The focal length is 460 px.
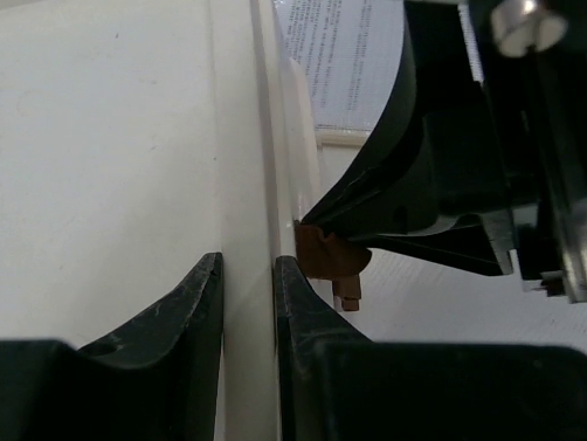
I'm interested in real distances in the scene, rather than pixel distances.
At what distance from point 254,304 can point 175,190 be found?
0.173 feet

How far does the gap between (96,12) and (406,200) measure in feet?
0.50

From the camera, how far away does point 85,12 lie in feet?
0.62

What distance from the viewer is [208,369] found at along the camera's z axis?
0.387ft

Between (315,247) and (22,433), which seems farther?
(315,247)

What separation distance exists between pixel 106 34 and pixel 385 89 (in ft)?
0.95

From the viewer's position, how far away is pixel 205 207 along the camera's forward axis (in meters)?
0.16

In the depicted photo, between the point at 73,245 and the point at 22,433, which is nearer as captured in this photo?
the point at 22,433

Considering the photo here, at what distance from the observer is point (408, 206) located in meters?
0.13

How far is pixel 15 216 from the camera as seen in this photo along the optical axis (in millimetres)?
167

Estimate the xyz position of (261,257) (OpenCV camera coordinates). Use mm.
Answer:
(-10, 12, 144)

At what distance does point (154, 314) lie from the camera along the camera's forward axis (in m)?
0.09

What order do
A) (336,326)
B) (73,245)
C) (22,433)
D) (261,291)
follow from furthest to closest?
(73,245) > (261,291) > (336,326) > (22,433)

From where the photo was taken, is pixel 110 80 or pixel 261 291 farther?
pixel 110 80

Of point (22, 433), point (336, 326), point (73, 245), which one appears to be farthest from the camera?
point (73, 245)

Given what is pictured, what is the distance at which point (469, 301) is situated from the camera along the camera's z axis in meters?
0.36

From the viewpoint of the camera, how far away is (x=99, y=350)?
2.86 inches

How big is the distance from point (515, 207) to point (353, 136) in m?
0.32

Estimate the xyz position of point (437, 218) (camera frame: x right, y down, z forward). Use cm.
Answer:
(3.5, -0.1, 11.3)

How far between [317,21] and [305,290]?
15.83 inches

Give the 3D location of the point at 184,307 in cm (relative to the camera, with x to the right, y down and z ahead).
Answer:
(-2.4, 1.9, 9.9)

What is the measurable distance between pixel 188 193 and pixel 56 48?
9.2 cm

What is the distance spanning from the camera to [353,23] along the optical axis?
444mm
